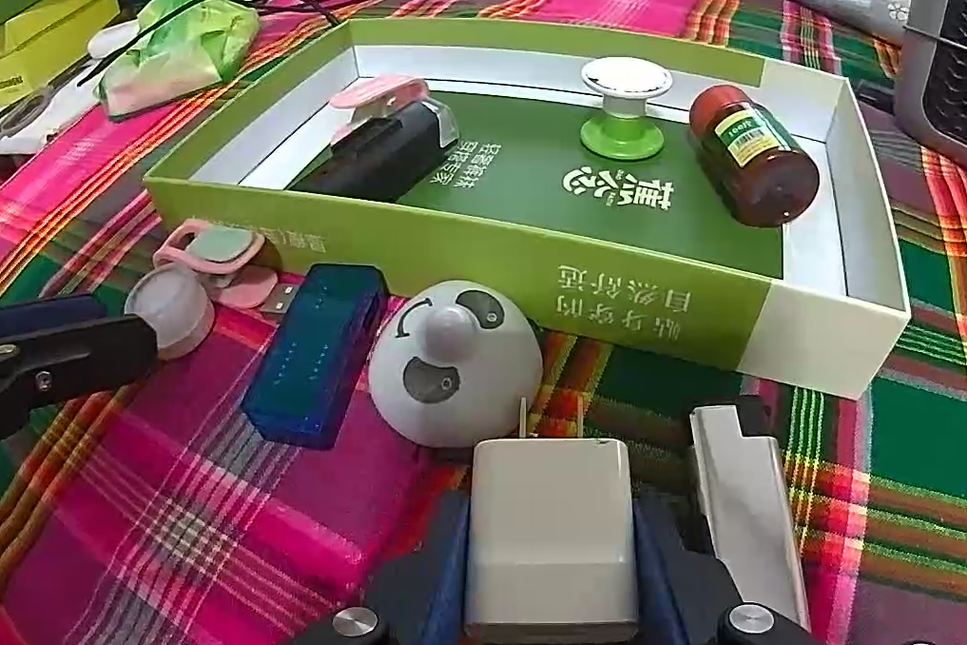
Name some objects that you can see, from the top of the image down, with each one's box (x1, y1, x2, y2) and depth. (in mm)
green and white box: [145, 17, 910, 398]; 132 mm
brown glass bottle: [689, 85, 820, 226]; 173 mm
blue translucent case: [242, 264, 389, 449]; 136 mm
white panda ball: [368, 281, 543, 448]; 134 mm

